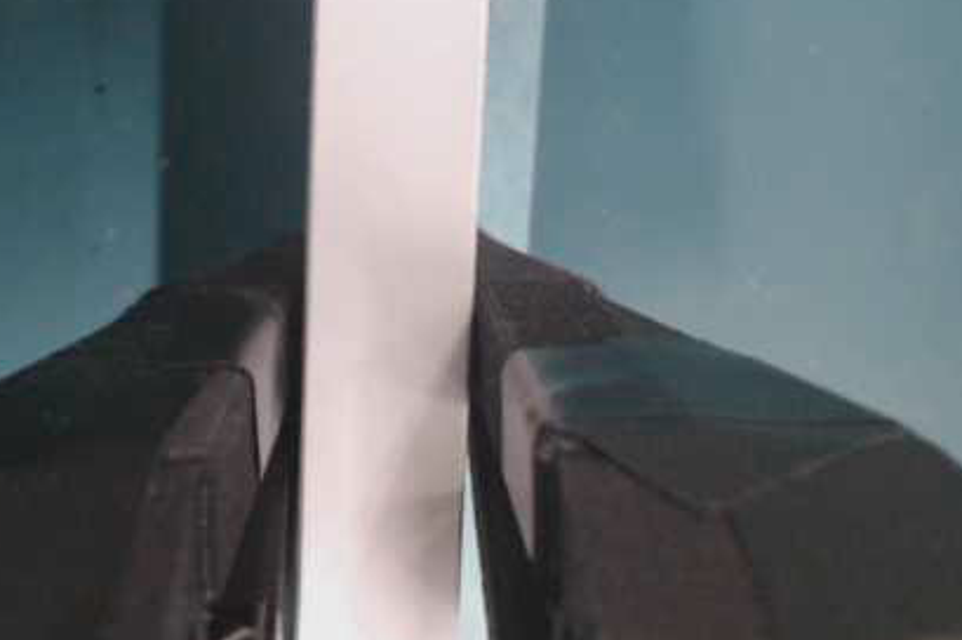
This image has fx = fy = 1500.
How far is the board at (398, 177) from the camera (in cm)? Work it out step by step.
True size: about 1.4 cm
Endpoints: (310, 174), (475, 180)
Apparent size = sqrt((475 - 310)^2 + (180 - 174)^2) = 165 px
Depth = focal length * true size / apparent size = 1500 * 1.4 / 165 = 12.7 cm
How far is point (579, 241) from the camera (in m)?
0.188
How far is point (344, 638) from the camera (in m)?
0.135
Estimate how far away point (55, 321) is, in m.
0.179
